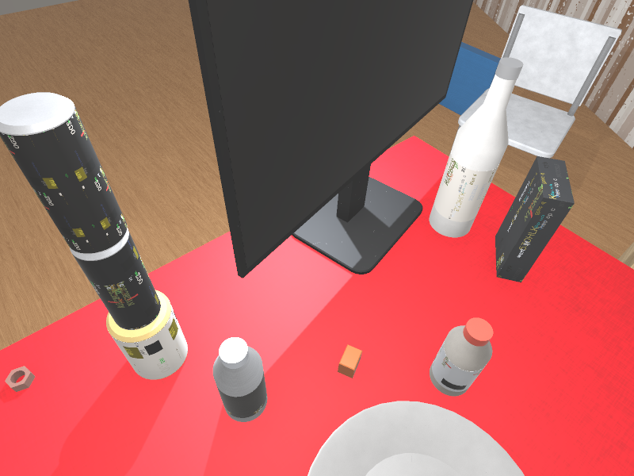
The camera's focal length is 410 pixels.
The can at (153,343) — depth? A rough figure will do. Answer: 486 mm.
What's the as-the-crow-flies distance from the nut at (17,375) to the block at (349,361)? A rough figure will do. Answer: 437 mm.
I want the one farther from the camera, the spot at (35,304) or the spot at (232,282). Answer: The spot at (35,304).
What's the as-the-crow-flies distance from the spot at (508,222) to the spot at (35,304)? A rough figure will do. Answer: 1831 mm.
Does the camera see the block at (349,361) from a shorter distance than the spot at (62,222)? Answer: No.
Tell me if the spot at (66,224) is beyond 790 mm from the camera. Answer: No.
